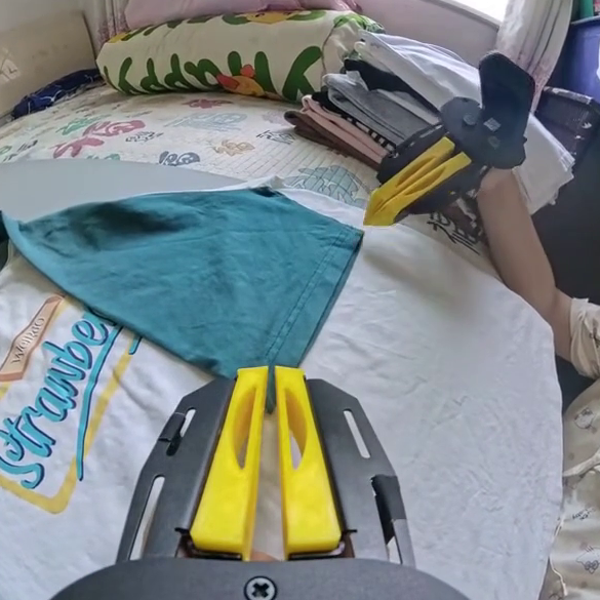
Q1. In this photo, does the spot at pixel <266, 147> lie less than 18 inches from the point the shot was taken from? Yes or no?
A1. No

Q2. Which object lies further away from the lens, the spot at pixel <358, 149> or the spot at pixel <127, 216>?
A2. The spot at pixel <358, 149>

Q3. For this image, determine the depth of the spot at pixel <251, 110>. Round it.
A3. 44 inches

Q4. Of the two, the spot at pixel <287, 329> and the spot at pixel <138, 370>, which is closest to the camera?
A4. The spot at pixel <138, 370>

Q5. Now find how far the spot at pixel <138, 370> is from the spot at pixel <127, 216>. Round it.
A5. 12 inches

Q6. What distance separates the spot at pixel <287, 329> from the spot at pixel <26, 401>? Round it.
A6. 14 inches

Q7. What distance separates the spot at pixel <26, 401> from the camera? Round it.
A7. 9 inches

